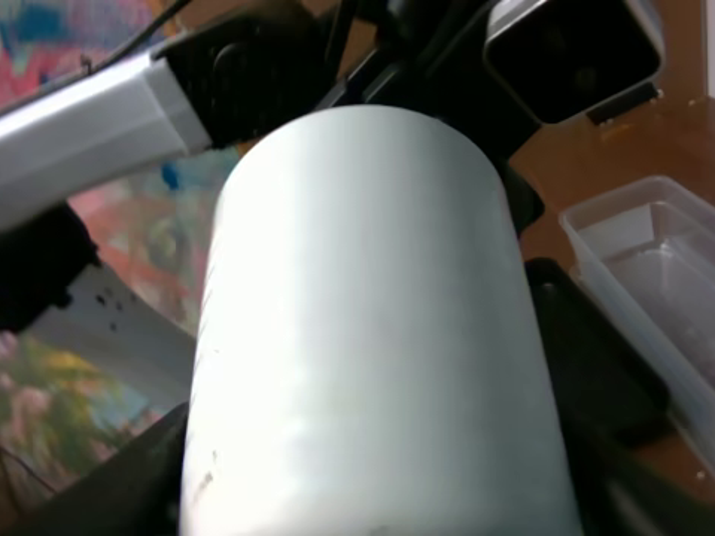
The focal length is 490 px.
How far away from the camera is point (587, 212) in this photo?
0.583 m

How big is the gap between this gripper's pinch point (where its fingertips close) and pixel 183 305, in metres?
1.054

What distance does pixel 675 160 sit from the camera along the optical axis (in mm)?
741

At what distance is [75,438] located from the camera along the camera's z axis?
1353 mm

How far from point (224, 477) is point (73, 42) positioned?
1000 mm

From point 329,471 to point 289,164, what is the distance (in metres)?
0.056

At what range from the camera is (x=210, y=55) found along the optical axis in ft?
0.768

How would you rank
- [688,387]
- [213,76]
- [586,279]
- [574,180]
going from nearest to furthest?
1. [213,76]
2. [688,387]
3. [586,279]
4. [574,180]

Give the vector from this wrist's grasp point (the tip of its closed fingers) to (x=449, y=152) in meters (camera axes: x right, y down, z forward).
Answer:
(0.018, -0.058, 0.002)

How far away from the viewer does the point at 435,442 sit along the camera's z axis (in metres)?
0.064

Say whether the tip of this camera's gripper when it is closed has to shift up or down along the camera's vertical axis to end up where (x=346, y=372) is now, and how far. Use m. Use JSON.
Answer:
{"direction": "up", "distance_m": 0.019}

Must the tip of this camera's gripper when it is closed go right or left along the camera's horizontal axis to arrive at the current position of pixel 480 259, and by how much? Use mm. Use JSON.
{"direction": "right", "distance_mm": 21}

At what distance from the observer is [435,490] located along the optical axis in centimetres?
6.1

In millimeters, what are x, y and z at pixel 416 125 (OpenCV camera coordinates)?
(12, -29, 97)

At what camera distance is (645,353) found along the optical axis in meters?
0.470

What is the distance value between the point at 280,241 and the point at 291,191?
11mm

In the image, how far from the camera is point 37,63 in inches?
33.20

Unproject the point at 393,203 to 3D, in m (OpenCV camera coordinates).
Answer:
(0.006, -0.011, 0.085)

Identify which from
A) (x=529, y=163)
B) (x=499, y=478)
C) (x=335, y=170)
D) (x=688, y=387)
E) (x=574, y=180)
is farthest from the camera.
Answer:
(x=529, y=163)

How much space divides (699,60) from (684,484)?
73.9 cm

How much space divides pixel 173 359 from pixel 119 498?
1.168 ft

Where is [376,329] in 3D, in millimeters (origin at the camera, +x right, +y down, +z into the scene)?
(3, 9, 72)

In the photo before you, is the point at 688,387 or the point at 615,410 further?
the point at 615,410

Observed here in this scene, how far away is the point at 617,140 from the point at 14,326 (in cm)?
91.0

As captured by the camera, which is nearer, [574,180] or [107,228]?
[574,180]

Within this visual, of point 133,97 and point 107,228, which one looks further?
point 107,228

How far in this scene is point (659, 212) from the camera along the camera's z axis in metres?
0.581
